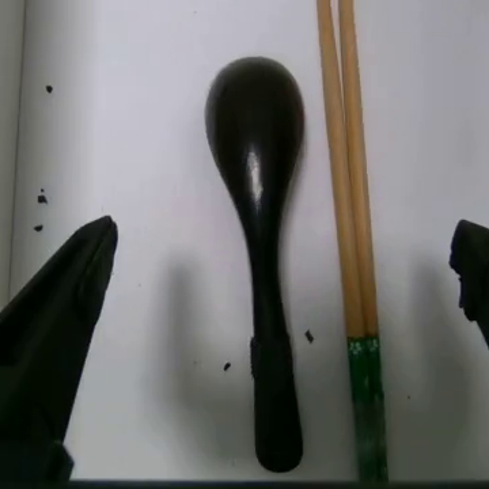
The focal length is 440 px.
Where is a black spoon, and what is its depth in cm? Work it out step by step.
Pixel: (261, 245)
Endpoints: (254, 57), (254, 439)
Span in pixels = 439 - 57 = 382 px
True span ≈ 15.2 cm
Depth = focal length × true span / span in pixels = 440 × 15.2 / 382 = 17.5 cm
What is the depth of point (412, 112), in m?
0.180
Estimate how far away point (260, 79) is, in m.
0.162
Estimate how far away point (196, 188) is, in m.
0.188
